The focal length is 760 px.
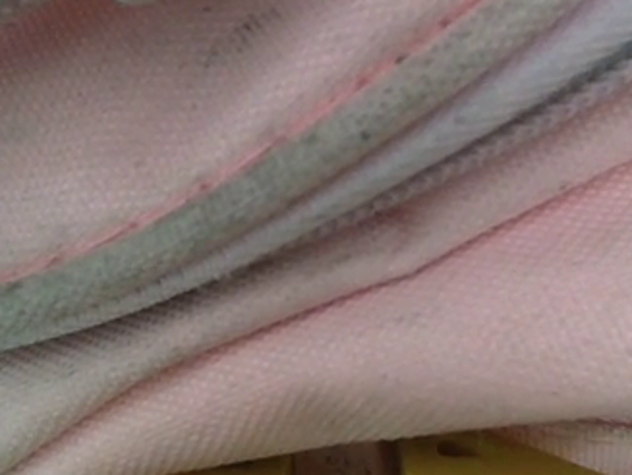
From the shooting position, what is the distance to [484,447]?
0.268 feet

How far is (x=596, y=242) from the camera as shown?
68 millimetres

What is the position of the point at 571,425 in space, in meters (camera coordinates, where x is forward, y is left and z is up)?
(0.077, -0.026, -0.019)

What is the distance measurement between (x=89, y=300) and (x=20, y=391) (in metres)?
0.01

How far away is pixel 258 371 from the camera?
70 mm

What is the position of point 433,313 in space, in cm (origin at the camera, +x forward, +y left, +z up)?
(6.9, -1.1, -0.7)

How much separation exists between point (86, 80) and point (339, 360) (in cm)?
3.4

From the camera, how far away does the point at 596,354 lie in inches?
2.59

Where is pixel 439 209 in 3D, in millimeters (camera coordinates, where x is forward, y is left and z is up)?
(67, -11, 3)

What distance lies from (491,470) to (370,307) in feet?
0.07

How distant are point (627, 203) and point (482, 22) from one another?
0.02 meters

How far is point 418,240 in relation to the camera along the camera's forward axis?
0.221 ft

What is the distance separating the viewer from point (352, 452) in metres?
0.09

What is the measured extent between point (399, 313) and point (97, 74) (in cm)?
3.5

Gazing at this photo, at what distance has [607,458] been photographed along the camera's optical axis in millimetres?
77

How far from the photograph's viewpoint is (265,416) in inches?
2.76

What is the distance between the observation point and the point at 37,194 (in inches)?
2.73

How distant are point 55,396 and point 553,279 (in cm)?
4.7
